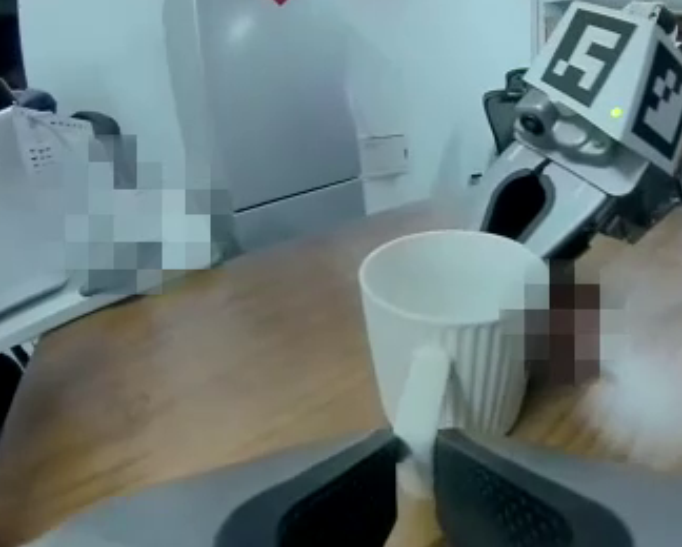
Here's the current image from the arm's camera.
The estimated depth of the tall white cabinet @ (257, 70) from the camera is 845 millimetres.
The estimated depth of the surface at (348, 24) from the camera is 1194 millimetres.
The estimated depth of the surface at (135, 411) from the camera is 222 millimetres.
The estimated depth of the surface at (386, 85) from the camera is 1380 millimetres.
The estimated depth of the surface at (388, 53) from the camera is 1319 millimetres.
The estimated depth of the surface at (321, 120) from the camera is 1002 millimetres.
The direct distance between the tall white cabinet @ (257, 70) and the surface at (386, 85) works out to 770 millimetres.
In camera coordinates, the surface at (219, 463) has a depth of 177 millimetres.
